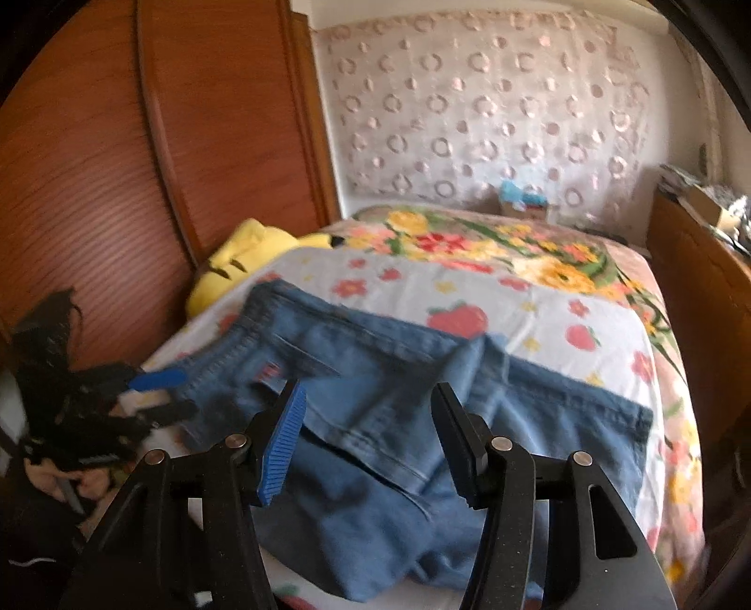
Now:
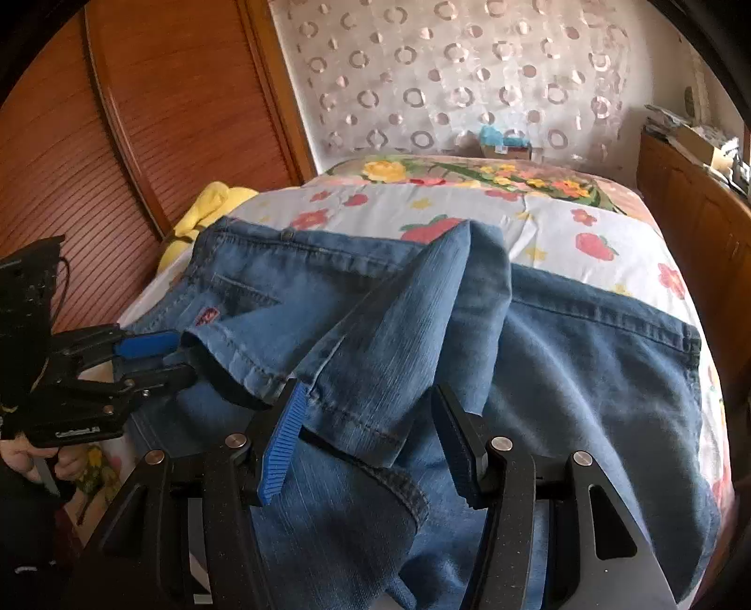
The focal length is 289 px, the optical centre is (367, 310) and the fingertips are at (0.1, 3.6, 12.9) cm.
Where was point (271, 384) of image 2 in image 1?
[338, 434]
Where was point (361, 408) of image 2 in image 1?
[404, 456]
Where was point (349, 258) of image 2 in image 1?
[390, 343]
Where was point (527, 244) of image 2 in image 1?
[526, 335]
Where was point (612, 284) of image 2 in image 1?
[589, 372]
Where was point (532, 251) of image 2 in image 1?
[528, 342]
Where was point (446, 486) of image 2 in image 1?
[452, 507]
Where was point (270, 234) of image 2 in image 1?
[325, 309]
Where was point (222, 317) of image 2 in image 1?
[284, 375]
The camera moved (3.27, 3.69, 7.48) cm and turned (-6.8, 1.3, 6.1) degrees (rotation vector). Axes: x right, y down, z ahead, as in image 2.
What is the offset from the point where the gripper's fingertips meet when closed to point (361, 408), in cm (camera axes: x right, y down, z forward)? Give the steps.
In image 1: (404, 456)
Lens distortion: too large to triangulate
Estimated depth: about 11.3 cm
Right of the camera: about -0.3 cm
Down from the camera: about 4.0 cm
Offset = (right, down, depth) - fingertips = (-0.3, 4.0, 11.3) - (0.1, 3.6, 12.9) = (-0.4, 0.4, -1.6) cm
Between the fingers? yes
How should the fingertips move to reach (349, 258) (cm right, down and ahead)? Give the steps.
In image 1: (390, 343)
Lens distortion: small
Corrected for the turn = (390, 343) rotated by (6.8, -1.3, -6.1) degrees = (385, 306)
Shift in y = 306 - 258 = 48 px
Pixels from centre = 306 - 310 = -4 px
Depth = (focal length * move down - pixels from centre * move ahead) / shift = (289 * 3.69 - (-4) * 7.48) / 48 = (1066.41 - (-29.92)) / 48 = 1096.33 / 48 = 22.8 cm
Right of the camera = (x - centre x) * depth / focal length = (349 - 367) * 22.8 / 289 = -1.4 cm
Down from the camera = (y - centre y) * depth / focal length = (258 - 310) * 22.8 / 289 = -4.1 cm
Offset = (right, down, depth) - fingertips = (-1.4, -4.1, 22.8) - (0.1, 3.6, 12.9) = (-1.5, -7.7, 9.9) cm
Between the fingers? no
